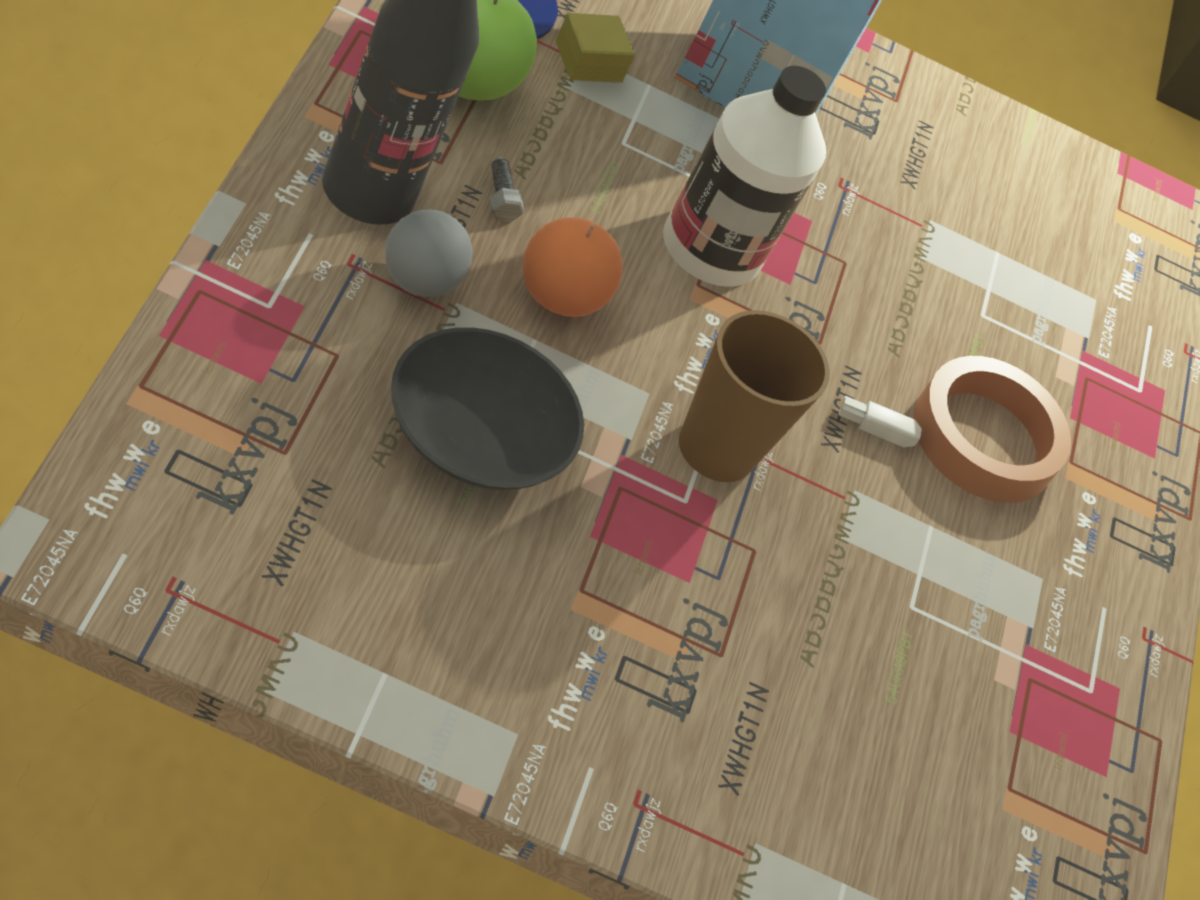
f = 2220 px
the cup at (x=741, y=415) z distance from camera = 1.28 m.
the plug at (x=881, y=422) distance from point (x=896, y=7) = 1.60 m.
point (x=830, y=117) z-depth = 1.58 m.
depth to the plug at (x=881, y=422) = 1.39 m.
the bolt at (x=505, y=193) camera depth = 1.40 m.
point (x=194, y=493) or the block at (x=594, y=47) farther away = The block at (x=594, y=47).
closest between point (x=146, y=754) and point (x=508, y=219) = Point (x=508, y=219).
